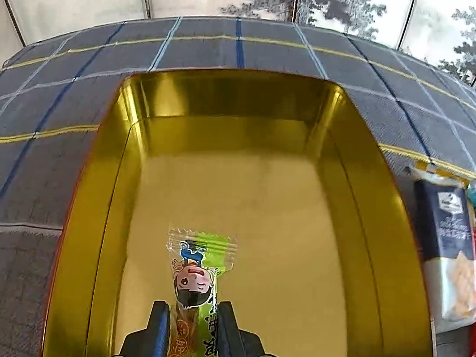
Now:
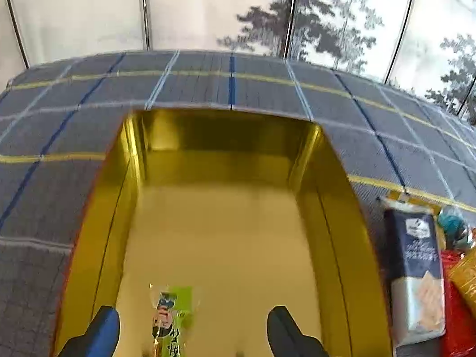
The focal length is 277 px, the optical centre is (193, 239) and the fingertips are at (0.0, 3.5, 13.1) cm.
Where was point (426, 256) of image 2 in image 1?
[459, 235]
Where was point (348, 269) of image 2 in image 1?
[378, 246]
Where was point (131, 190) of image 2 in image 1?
[132, 162]
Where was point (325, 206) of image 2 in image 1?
[349, 174]
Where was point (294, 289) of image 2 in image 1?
[316, 265]
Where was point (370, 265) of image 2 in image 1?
[408, 242]
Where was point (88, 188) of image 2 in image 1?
[82, 162]
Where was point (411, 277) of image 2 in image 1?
[444, 257]
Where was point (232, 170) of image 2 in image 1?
[243, 136]
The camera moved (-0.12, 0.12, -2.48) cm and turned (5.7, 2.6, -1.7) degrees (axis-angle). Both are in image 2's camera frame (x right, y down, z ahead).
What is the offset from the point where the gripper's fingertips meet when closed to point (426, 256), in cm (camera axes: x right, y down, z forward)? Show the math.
In image 1: (459, 235)
Lens distortion: too large to triangulate
Depth by eye ≈ 16.0 cm
Right of the camera ≈ 18.3 cm
Down from the camera ≈ 1.3 cm
Offset = (right, down, depth) - fingertips = (18.3, 1.3, 16.0) - (0.0, 3.5, 13.1) = (18.3, -2.2, 2.9) cm
Between the fingers? no
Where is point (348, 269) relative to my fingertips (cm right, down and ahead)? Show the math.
In image 1: (378, 246)
Lens distortion: too large to triangulate
Depth by eye ≈ 17.1 cm
Right of the camera ≈ 10.8 cm
Down from the camera ≈ 2.1 cm
Offset = (right, down, depth) - fingertips = (10.8, 2.1, 17.1) - (0.0, 3.5, 13.1) = (10.8, -1.4, 4.0) cm
Between the fingers? no
